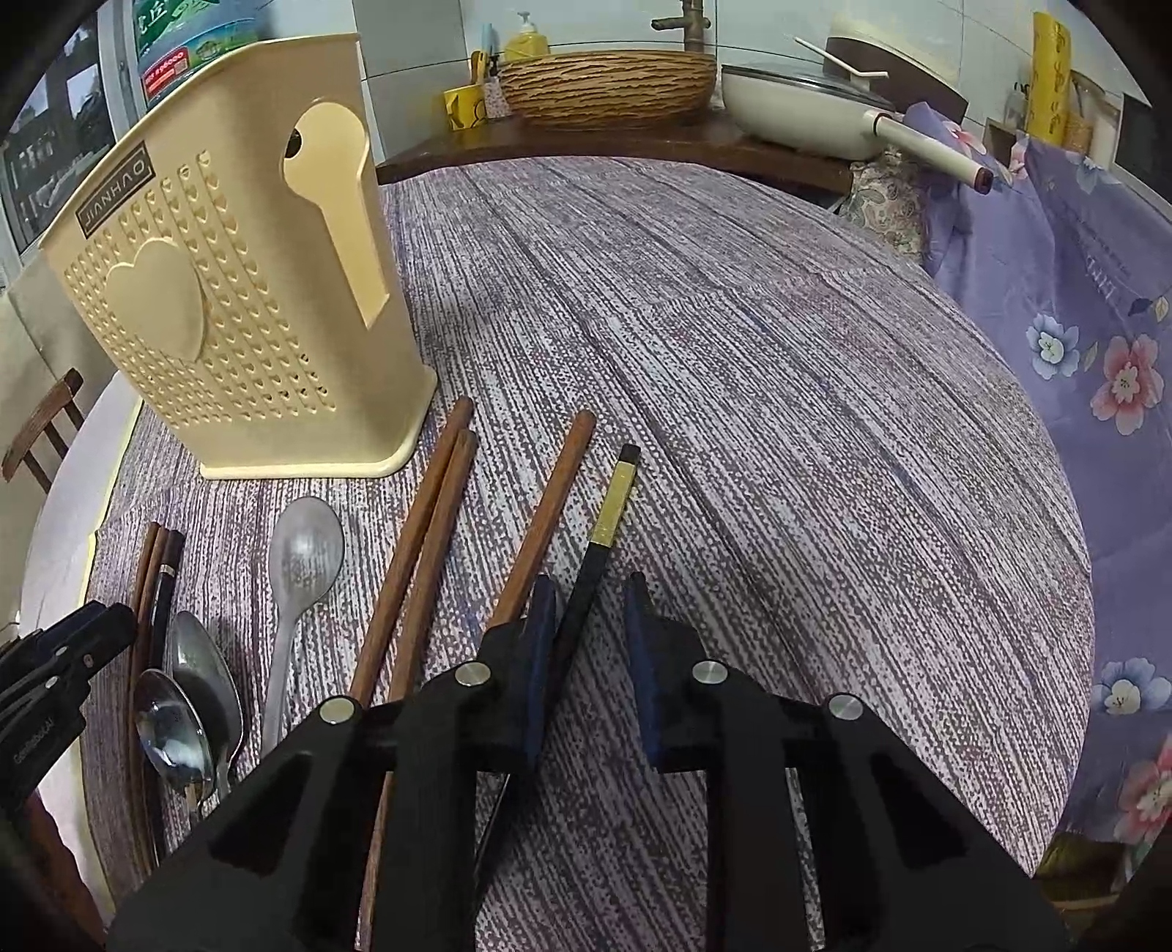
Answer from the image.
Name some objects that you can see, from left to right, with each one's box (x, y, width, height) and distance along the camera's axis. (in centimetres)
- metal spoon: [261, 497, 83, 259], 12.8 cm
- brown wooden chopstick: [349, 397, 126, 310], 12.3 cm
- brown wooden chopstick: [359, 430, 119, 518], 12.0 cm
- yellow cup: [442, 84, 46, 47], 70.3 cm
- black chopstick: [474, 444, 166, 465], 9.5 cm
- brown wooden chopstick: [486, 410, 110, 218], 12.9 cm

